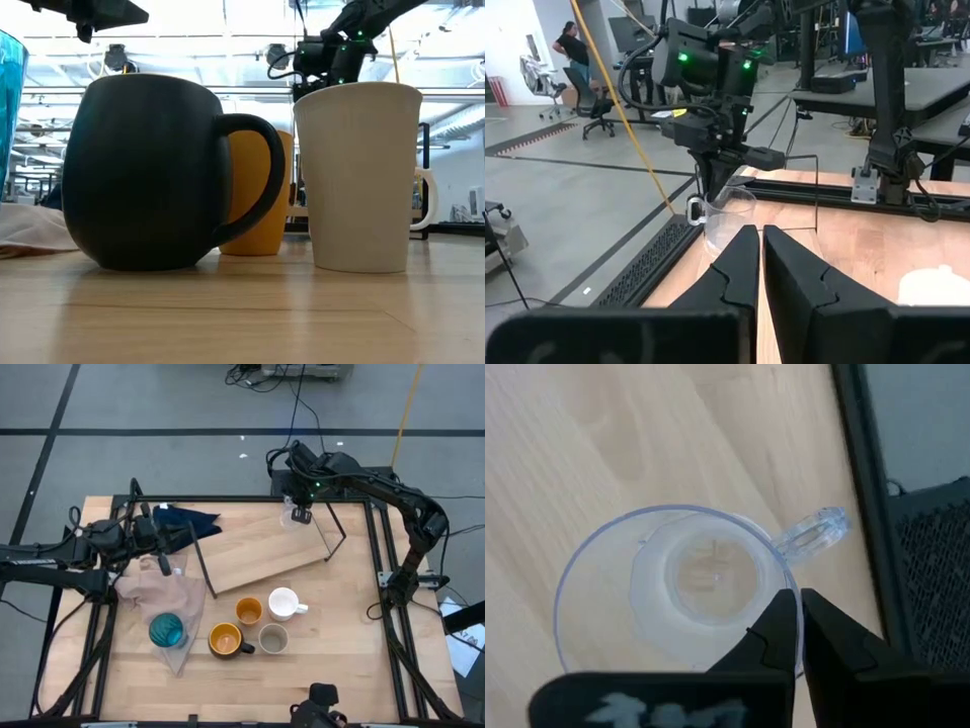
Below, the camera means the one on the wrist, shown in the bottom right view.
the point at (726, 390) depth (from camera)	25.0 cm
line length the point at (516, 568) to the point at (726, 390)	18.3 cm
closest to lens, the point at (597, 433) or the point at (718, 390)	The point at (597, 433)
